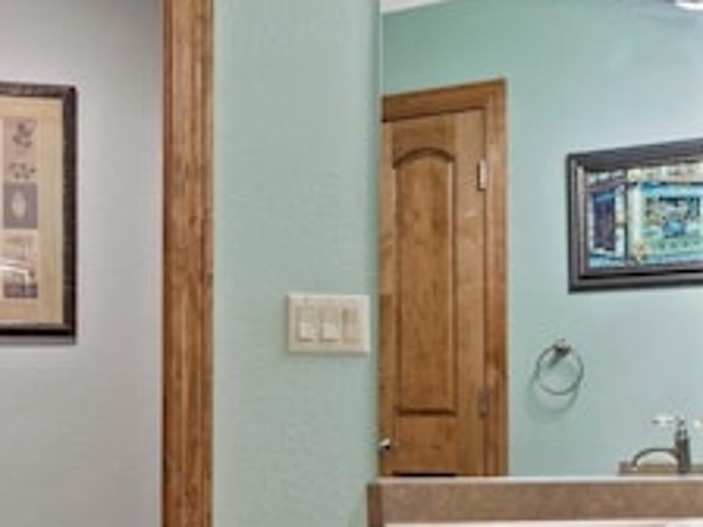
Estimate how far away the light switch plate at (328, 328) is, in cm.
240.6
